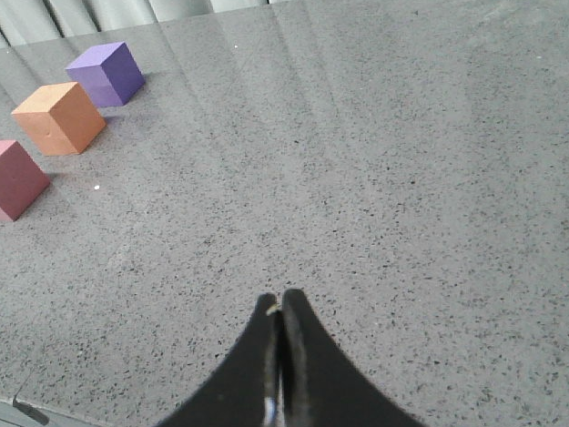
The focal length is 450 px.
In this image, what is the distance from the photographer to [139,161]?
1.570ft

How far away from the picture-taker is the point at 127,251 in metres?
0.380

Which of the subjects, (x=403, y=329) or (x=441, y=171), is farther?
(x=441, y=171)

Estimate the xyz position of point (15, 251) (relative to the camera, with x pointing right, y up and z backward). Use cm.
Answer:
(-25.1, -3.6, -42.1)

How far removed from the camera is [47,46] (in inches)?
34.17

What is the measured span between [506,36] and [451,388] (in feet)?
1.230

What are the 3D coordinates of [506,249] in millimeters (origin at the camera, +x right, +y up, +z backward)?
(139, -23, -285)

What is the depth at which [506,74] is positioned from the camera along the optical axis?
0.414 metres

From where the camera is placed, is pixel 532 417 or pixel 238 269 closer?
pixel 532 417

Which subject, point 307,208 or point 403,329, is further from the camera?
point 307,208

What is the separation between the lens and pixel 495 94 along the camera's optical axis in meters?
0.397

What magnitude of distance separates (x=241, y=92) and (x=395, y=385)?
38.4cm

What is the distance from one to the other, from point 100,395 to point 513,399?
9.42 inches

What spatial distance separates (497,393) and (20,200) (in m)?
0.455

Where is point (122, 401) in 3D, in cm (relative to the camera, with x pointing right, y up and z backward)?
(-10.1, -11.6, -28.2)

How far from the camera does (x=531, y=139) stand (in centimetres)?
34.7

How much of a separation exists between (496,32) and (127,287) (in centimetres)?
43.7

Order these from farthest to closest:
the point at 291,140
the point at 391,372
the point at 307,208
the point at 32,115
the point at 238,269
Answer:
1. the point at 32,115
2. the point at 291,140
3. the point at 307,208
4. the point at 238,269
5. the point at 391,372

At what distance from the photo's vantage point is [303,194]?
0.372 meters

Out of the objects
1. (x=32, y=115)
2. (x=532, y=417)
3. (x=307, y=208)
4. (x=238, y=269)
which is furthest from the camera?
(x=32, y=115)

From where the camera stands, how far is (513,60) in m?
0.426

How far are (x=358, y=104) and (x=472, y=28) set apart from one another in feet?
0.541

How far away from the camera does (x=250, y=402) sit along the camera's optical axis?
0.068m
